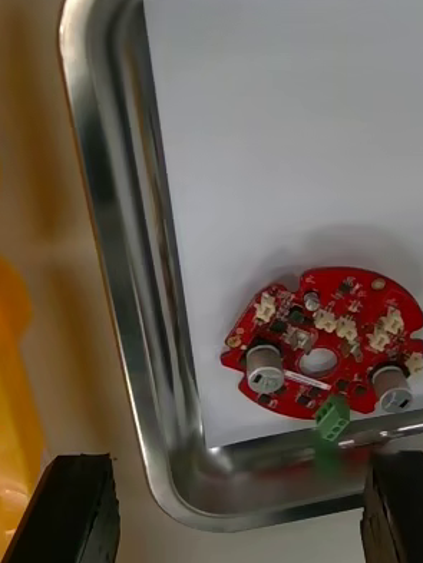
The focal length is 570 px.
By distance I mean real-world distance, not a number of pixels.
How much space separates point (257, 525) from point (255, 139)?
0.586 feet

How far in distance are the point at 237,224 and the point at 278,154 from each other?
1.38 inches

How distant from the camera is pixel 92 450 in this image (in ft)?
0.96

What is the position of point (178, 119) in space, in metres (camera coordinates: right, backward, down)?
(-0.013, -0.220, -0.065)

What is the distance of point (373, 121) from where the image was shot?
227 mm

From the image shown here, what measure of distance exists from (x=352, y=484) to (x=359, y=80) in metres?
0.19

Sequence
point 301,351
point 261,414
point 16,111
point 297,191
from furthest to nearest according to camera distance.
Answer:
point 261,414, point 301,351, point 297,191, point 16,111

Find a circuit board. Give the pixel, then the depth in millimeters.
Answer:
[324,340], 260 millimeters

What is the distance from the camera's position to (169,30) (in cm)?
20.4

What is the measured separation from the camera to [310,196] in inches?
9.42

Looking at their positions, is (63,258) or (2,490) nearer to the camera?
(2,490)

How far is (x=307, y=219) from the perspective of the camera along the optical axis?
0.800 feet

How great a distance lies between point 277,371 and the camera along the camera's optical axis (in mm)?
249

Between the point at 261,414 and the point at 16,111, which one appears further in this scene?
the point at 261,414

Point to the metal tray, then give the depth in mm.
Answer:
[106, 232], 209 mm

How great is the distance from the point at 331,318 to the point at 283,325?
22 mm

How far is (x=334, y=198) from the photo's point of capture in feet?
0.79

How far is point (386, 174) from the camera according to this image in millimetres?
238

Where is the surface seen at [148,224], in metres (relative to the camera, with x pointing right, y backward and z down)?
(-0.025, -0.227, -0.023)
